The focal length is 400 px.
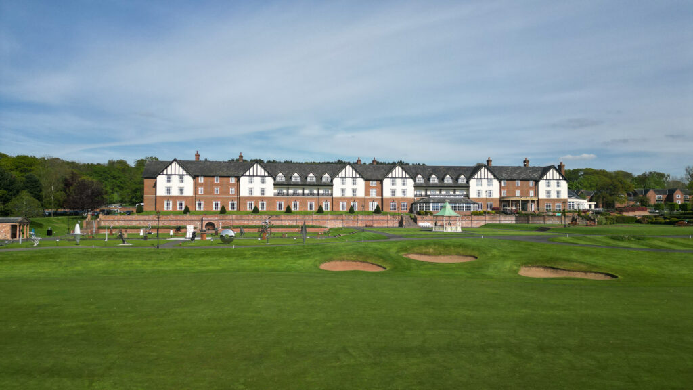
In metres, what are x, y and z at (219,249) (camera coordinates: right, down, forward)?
(-10.24, 4.40, 32.31)

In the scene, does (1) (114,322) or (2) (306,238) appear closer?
(1) (114,322)

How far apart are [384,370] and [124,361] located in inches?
249

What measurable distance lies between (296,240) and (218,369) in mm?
32504

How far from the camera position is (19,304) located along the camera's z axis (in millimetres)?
15852

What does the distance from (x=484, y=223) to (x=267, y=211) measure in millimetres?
40666

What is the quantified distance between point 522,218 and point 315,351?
70.8 metres

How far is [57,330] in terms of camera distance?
41.0ft

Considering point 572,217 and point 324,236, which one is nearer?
point 324,236

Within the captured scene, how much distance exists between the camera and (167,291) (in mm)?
18625

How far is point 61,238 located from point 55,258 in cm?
2138

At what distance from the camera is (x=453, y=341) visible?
11.5 meters

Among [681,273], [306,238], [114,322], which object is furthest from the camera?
[306,238]

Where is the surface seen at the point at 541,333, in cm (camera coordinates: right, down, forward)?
(597, 425, 1229)

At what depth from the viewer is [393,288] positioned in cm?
1970

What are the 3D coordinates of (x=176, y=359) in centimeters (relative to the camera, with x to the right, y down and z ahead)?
(-420, 407, 988)

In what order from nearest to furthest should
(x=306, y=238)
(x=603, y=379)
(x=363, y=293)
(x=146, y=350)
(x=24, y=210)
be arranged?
(x=603, y=379), (x=146, y=350), (x=363, y=293), (x=306, y=238), (x=24, y=210)

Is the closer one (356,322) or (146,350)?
(146,350)

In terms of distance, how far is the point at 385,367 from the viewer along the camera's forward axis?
31.0ft

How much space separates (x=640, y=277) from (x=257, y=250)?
86.0 feet

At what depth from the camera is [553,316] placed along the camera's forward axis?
47.4 ft

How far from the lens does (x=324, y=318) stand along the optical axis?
45.4 feet

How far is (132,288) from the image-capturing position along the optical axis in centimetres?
1927
